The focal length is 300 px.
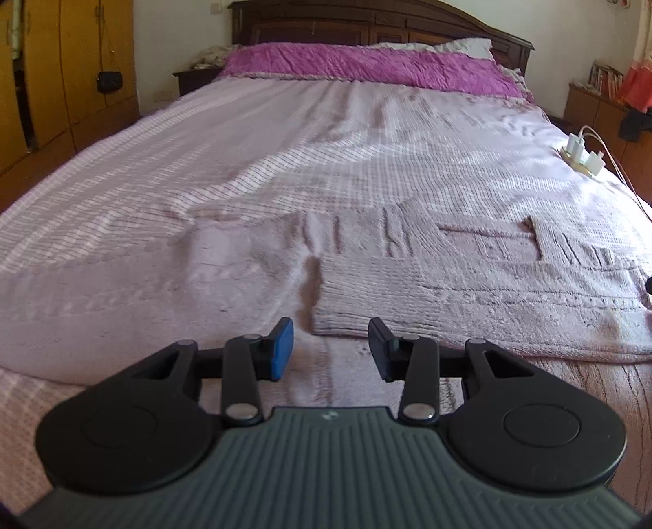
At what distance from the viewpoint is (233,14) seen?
1606 mm

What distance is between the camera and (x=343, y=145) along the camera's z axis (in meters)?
0.465

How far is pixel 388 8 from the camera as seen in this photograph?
1534 mm

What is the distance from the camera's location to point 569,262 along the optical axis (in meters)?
0.269

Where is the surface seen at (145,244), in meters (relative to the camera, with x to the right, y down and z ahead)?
(-0.181, -0.005, 0.257)

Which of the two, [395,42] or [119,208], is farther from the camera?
[395,42]

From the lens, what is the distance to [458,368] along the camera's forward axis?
0.088 metres

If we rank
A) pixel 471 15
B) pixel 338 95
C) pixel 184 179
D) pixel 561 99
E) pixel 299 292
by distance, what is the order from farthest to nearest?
1. pixel 561 99
2. pixel 471 15
3. pixel 338 95
4. pixel 184 179
5. pixel 299 292

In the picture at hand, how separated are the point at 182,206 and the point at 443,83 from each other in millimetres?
1513

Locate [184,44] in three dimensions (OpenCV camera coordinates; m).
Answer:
(-1.146, -1.620, 1.766)

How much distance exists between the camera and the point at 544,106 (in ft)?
5.942

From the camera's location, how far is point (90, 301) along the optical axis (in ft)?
0.639

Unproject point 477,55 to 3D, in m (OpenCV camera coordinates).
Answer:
(0.983, -1.301, 1.533)

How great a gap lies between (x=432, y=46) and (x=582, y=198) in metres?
1.758

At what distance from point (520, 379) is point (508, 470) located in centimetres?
3.2

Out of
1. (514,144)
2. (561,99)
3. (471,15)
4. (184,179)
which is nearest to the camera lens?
(184,179)

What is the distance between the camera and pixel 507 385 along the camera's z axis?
2.42 inches

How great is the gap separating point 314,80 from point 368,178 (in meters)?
1.104

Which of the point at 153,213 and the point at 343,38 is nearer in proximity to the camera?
the point at 153,213

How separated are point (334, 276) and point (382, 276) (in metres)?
0.038

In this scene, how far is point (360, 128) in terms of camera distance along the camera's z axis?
1.865 feet

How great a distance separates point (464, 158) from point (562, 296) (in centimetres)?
33.0

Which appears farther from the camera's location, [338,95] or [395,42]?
[395,42]
